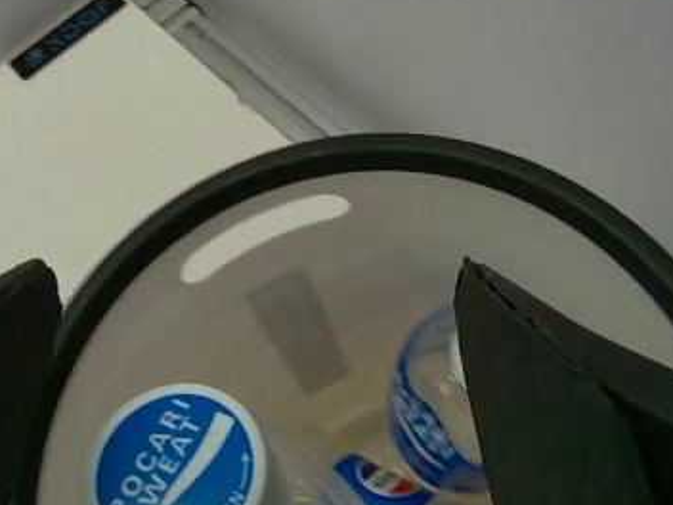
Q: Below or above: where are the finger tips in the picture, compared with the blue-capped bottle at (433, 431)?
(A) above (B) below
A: (A) above
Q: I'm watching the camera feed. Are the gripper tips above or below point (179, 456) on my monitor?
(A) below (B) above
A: (B) above
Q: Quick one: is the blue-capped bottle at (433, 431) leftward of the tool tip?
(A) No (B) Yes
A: (A) No
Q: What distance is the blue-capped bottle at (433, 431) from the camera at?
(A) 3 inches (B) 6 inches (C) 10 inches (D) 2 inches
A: (C) 10 inches
